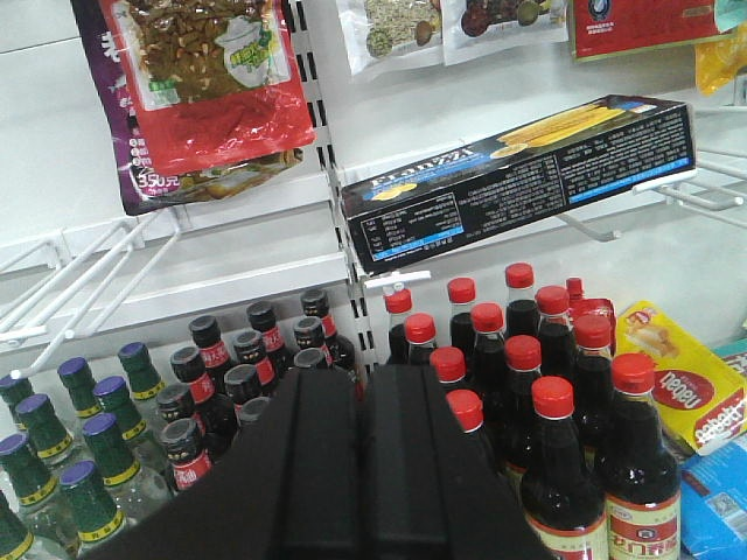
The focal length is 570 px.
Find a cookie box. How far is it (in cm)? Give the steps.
Pixel: (524, 170)
Opposite edges: (349, 231), (691, 122)
Span in the image = √((691 - 349)² + (231 - 122)²) = 359 px
Physical span ≈ 19.8 cm
Depth = focal length × physical span / span in the image = 570 × 19.8 / 359 = 31.4 cm
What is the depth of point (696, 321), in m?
0.803
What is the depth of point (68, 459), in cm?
58.3
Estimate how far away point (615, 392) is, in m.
0.472
